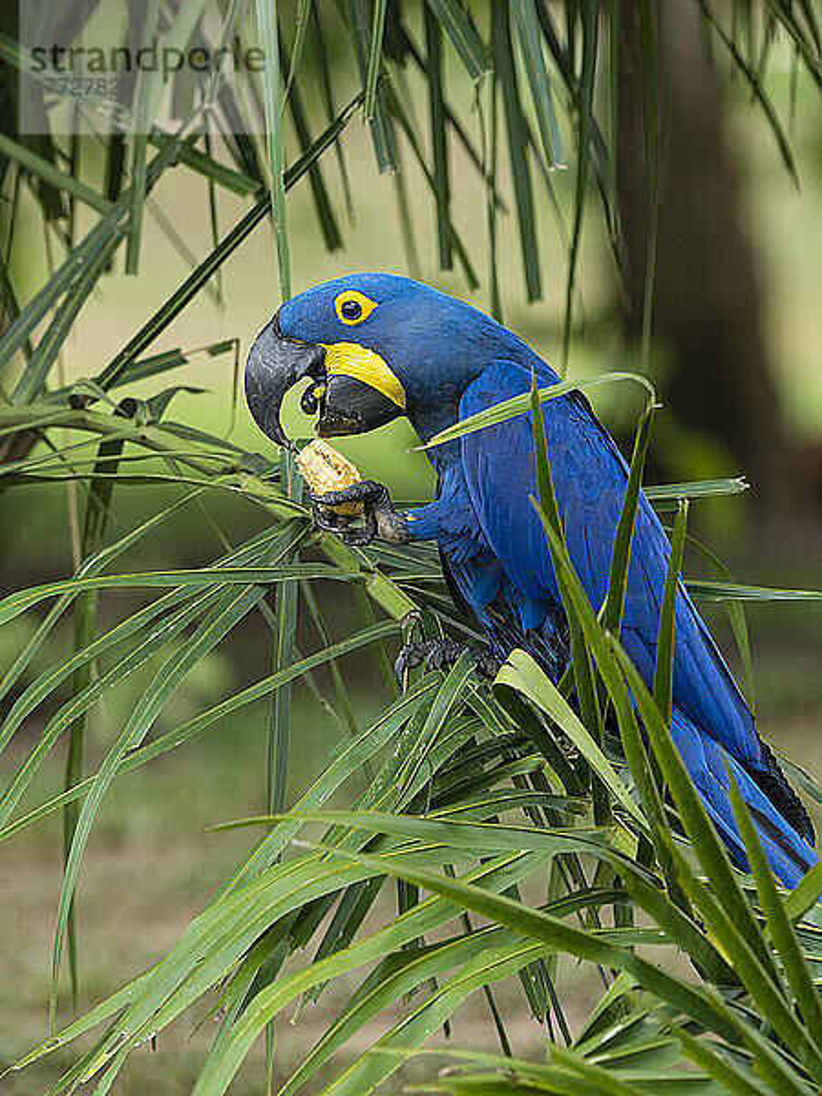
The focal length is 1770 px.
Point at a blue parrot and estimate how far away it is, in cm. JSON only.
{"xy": [499, 525], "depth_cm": 118.8}
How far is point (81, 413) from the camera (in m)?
1.198
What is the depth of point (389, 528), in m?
1.136
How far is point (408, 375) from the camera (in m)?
1.234
